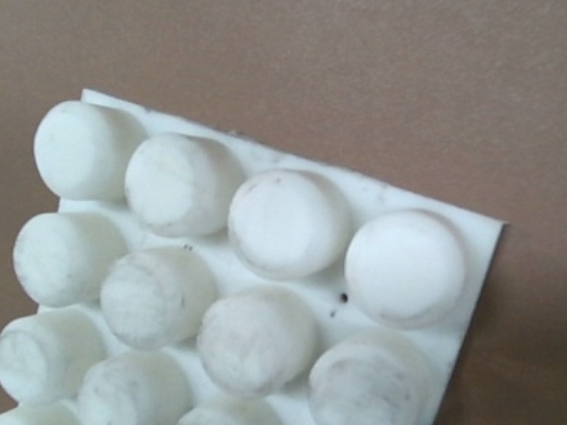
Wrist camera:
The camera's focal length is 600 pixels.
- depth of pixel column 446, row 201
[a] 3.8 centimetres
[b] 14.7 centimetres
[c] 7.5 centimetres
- [b]
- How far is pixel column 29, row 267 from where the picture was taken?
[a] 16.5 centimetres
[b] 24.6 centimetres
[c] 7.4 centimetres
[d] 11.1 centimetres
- [a]
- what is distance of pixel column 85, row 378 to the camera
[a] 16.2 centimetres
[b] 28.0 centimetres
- [a]
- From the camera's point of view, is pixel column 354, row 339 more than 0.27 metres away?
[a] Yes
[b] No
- [b]
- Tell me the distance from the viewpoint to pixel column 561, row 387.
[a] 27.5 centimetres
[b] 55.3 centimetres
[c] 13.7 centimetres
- [c]
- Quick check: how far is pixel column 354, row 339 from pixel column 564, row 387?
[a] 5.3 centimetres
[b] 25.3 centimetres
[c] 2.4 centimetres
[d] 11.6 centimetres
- [a]
